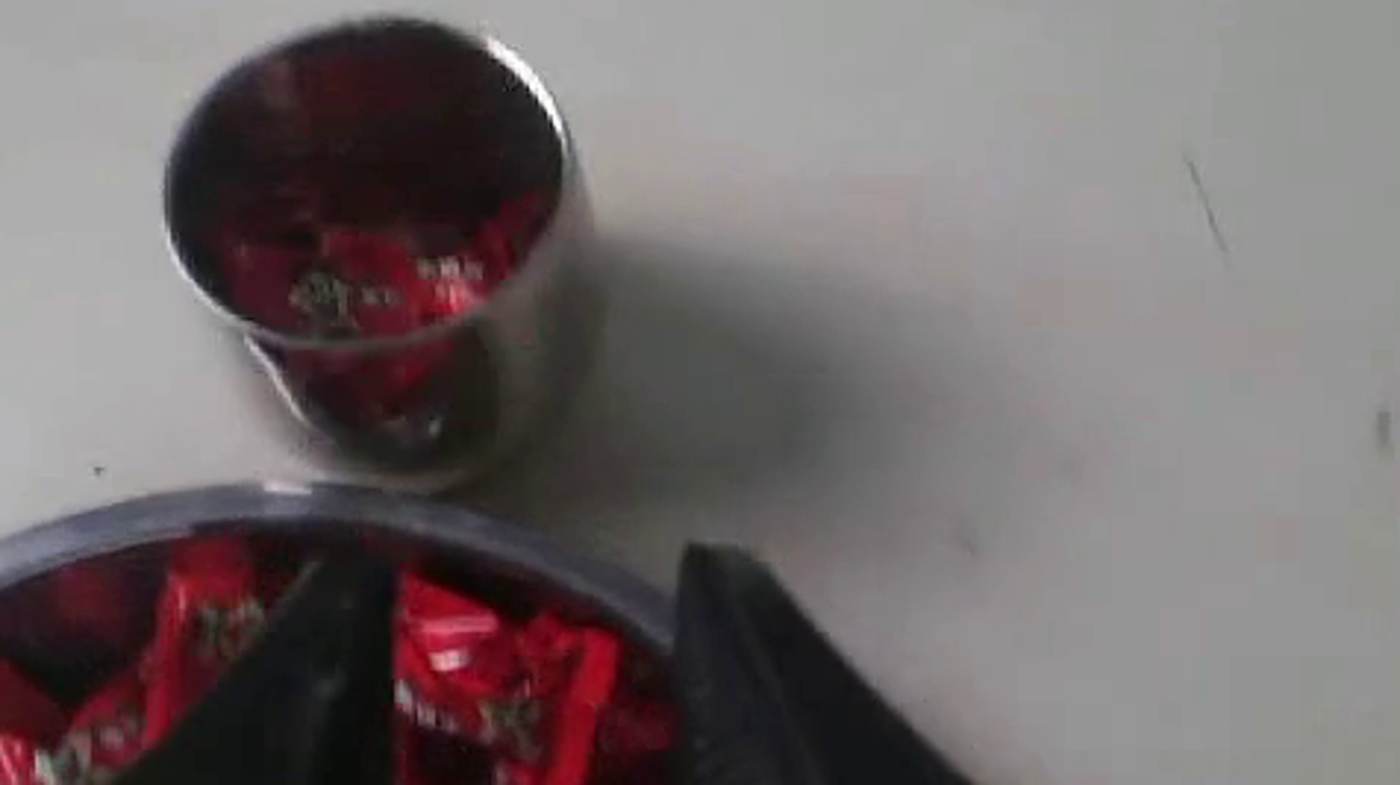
How about the cup, does it exceed 40 mm across?
(1) Yes
(2) No
(1)
Please report the distance between the lens and the cup.
(1) 240 mm
(2) 683 mm
(3) 405 mm
(4) 1153 mm
(1)
